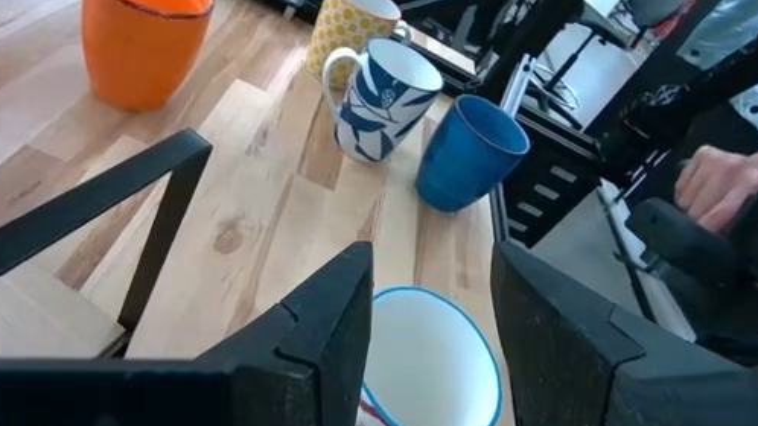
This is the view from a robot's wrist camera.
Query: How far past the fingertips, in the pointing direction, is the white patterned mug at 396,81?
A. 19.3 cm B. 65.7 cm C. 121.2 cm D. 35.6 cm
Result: D
